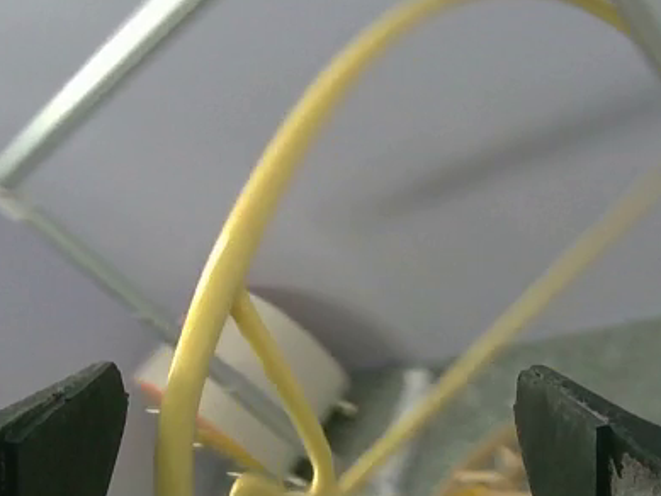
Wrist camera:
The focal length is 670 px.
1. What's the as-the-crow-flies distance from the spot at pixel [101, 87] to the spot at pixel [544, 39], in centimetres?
About 34.6 cm.
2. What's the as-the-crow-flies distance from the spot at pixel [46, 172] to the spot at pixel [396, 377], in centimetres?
About 55.2 cm.
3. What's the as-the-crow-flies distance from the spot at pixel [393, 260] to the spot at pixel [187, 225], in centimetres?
About 28.1 cm.
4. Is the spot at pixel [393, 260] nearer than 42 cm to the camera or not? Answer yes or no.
No.
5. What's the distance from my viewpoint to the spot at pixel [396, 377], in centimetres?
About 92.5 cm.
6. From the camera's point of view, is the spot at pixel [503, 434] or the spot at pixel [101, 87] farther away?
The spot at pixel [503, 434].
